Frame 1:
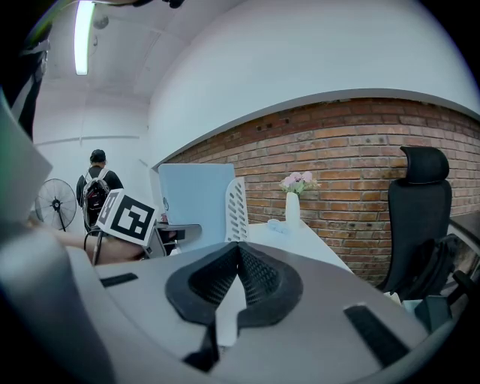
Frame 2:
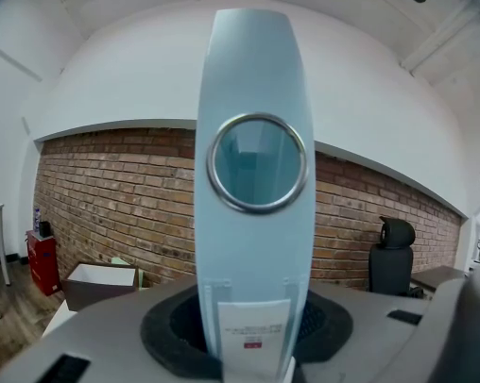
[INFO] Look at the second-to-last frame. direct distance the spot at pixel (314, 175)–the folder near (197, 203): 619 millimeters.
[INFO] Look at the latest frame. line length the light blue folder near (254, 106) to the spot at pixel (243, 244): 63 millimeters.
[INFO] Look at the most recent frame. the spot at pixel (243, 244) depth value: 58 millimeters.
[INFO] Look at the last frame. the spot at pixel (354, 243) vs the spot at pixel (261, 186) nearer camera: The spot at pixel (261, 186).
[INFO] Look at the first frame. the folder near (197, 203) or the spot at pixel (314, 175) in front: The folder near (197, 203).
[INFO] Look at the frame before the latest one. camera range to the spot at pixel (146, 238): 126 millimeters.
